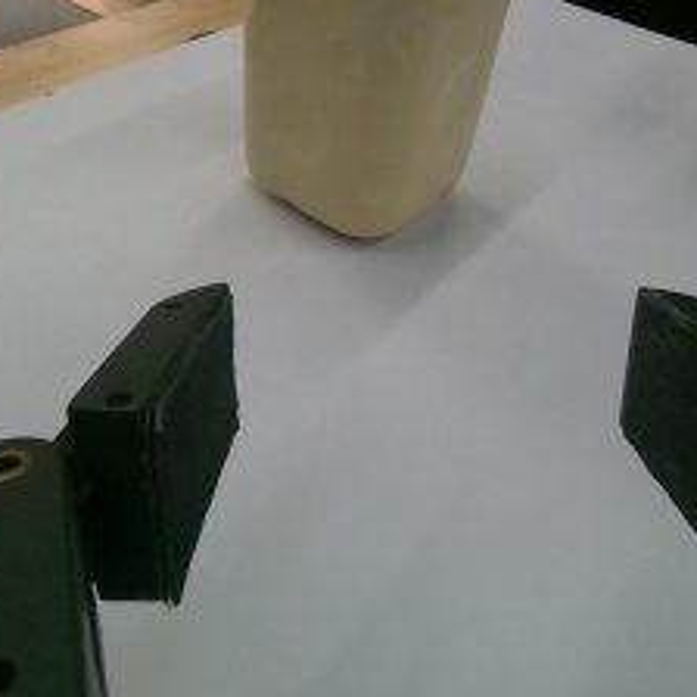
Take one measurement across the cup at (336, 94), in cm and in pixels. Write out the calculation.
Real size ≈ 9.7 cm
Endpoints: (247, 94), (486, 94)
Size in pixels = 486 - 247 = 239 px
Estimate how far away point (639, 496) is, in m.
0.21
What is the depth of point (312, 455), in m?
0.21
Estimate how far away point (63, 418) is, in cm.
20.9
